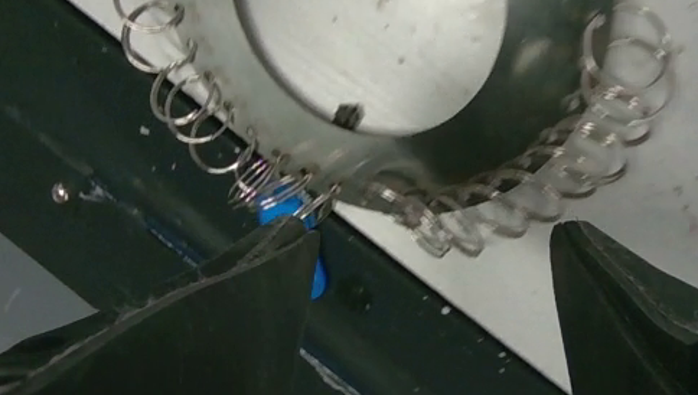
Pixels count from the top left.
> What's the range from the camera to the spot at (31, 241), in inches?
12.4 inches
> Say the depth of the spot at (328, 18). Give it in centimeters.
18.5 centimeters
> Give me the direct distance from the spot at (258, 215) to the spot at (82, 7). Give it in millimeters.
95 millimeters
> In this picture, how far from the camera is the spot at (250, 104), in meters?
0.213 meters
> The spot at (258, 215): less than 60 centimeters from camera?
yes
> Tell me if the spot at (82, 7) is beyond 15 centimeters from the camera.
yes
